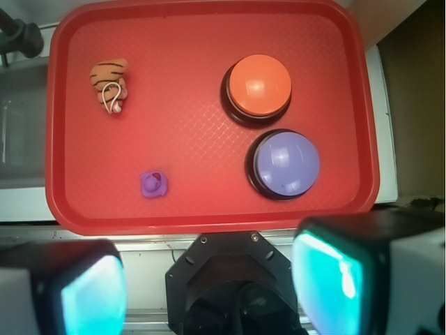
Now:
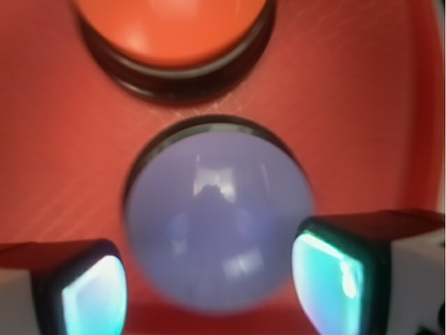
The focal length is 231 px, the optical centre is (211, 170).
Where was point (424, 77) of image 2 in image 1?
[360, 100]
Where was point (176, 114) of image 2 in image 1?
[260, 131]
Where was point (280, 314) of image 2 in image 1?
[314, 209]
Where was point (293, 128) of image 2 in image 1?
[306, 130]
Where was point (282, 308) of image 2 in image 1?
[314, 207]
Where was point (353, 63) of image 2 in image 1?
[327, 101]
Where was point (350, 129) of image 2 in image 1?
[330, 127]
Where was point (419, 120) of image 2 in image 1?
[360, 119]
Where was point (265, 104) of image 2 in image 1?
[294, 123]
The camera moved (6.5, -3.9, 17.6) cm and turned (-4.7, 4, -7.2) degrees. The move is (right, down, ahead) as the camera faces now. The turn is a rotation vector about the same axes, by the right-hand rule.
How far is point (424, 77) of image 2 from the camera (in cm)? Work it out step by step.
In image 1: (360, 100)
Lens distortion: too large to triangulate
Depth by eye ≈ 11.1 cm
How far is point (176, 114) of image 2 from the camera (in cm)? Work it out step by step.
In image 1: (260, 131)
Lens distortion: small
With the camera's turn undone = (260, 131) rotated by (4.7, -4, 7.2) degrees = (250, 117)
Disparity in x = 250 − 176 = 74 px
Pixels from centre = 250 − 211 = 39 px
Depth = (focal length × move right − pixels from centre × move ahead) / disparity = (231 × 6.5 − 39 × 17.6) / 74 = (1501.5 − 686.4) / 74 = 815.1 / 74 = 11.0 cm
